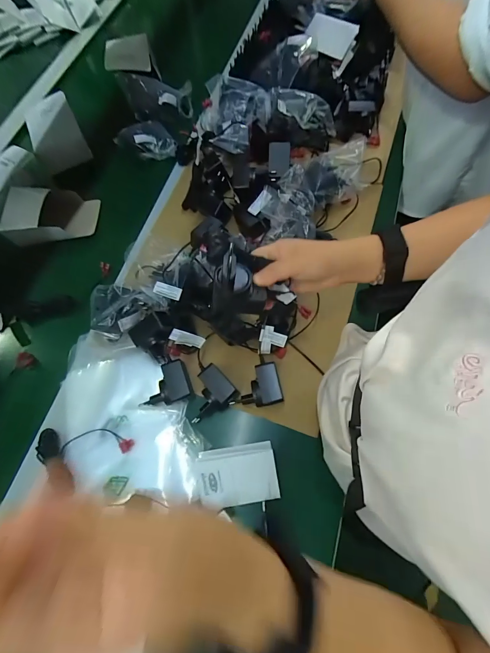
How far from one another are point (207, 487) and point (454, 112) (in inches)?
25.24

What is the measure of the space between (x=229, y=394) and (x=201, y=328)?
0.112m

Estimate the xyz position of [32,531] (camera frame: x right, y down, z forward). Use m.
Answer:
(-0.082, 0.080, 0.121)

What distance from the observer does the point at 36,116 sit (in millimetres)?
674

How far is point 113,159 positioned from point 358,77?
0.562m

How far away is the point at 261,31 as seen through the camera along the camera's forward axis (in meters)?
0.702

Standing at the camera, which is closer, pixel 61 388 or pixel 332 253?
pixel 332 253

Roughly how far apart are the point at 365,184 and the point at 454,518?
1.877ft

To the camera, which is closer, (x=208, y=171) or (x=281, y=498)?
(x=281, y=498)

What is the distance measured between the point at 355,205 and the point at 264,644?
60.2 cm

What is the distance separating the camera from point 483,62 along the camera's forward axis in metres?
0.350

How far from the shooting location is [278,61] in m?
0.621

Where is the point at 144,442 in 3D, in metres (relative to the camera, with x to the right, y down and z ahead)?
(-0.146, 0.168, 0.453)

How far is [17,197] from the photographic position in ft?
1.904

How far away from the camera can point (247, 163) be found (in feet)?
2.047

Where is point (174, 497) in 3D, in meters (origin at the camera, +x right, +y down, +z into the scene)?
(-0.097, 0.236, 0.432)

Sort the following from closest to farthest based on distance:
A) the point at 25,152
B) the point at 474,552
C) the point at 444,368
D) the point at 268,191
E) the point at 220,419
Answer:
1. the point at 474,552
2. the point at 444,368
3. the point at 220,419
4. the point at 268,191
5. the point at 25,152

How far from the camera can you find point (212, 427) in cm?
46.6

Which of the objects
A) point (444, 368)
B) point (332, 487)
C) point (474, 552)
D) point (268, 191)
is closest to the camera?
point (474, 552)

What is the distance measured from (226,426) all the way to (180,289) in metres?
0.217

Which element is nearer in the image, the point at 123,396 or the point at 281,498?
the point at 281,498

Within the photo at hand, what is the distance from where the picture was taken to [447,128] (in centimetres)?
47.9

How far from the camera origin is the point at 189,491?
1.435 feet
